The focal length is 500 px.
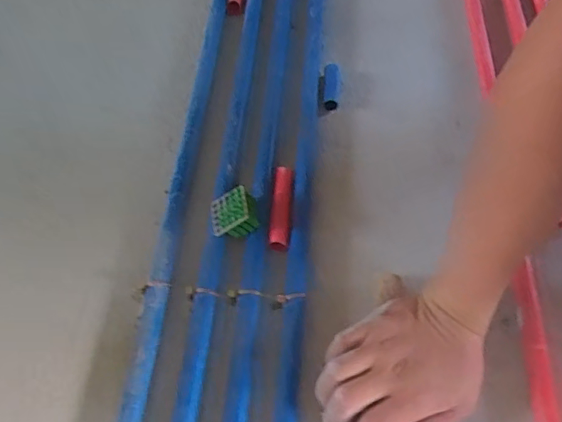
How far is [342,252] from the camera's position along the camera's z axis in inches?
20.90

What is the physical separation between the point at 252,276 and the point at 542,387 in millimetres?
273

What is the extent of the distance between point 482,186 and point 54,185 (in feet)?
1.457

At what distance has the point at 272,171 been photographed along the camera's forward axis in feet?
1.822

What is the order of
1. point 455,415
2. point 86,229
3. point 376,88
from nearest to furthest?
point 455,415 → point 86,229 → point 376,88

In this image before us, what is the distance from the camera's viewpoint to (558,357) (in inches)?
18.41

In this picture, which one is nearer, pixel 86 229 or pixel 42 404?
pixel 42 404

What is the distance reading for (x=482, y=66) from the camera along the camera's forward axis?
64.6 cm

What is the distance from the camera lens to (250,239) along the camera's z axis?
0.499m

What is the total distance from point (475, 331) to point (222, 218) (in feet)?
0.827

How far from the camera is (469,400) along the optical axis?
404 millimetres

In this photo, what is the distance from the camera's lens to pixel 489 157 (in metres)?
0.338

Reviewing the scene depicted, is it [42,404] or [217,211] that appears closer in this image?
[42,404]

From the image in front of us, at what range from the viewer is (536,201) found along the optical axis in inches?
13.85

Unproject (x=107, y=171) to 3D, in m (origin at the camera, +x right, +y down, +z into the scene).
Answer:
(-0.198, -0.046, 0.569)

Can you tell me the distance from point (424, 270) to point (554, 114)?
251 millimetres

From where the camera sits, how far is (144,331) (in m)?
0.454

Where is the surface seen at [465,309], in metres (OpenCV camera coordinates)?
(0.154, 0.082, 0.415)

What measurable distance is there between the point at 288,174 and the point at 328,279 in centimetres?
13.0

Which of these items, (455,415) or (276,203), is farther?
(276,203)

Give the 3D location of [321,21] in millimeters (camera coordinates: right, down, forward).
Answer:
(57, -265, 696)

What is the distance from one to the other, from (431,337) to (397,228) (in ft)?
0.545

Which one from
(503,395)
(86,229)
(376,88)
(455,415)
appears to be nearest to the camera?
(455,415)
